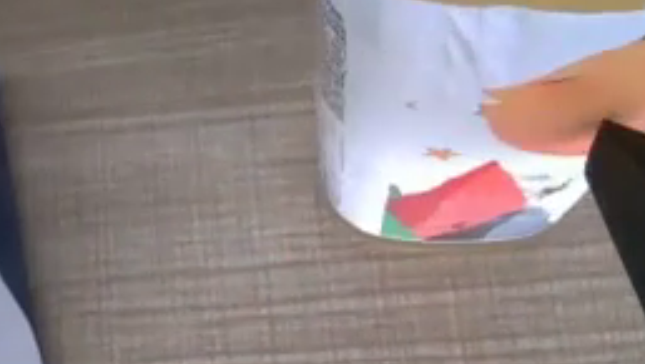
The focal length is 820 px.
the point at x=63, y=289 to the bottle seen at x=578, y=1 dist ... 15.5 cm
larger camera distance the point at x=159, y=187 or the bottle seen at x=578, y=1 ... the point at x=159, y=187
the point at x=63, y=289 depth ... 20.8 cm
camera distance difference the point at x=124, y=8 vs the point at x=357, y=192 ... 5.4 cm
the point at x=483, y=109 depth (from camera) ... 12.4 cm
